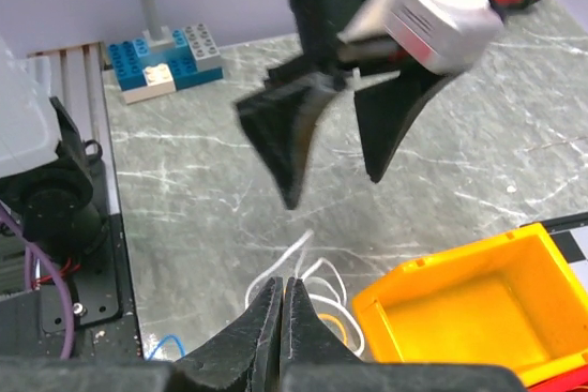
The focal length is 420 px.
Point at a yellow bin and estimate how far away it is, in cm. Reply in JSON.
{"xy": [500, 300], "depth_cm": 42.1}
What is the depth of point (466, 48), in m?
0.201
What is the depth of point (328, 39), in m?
0.251
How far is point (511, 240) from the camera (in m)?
0.366
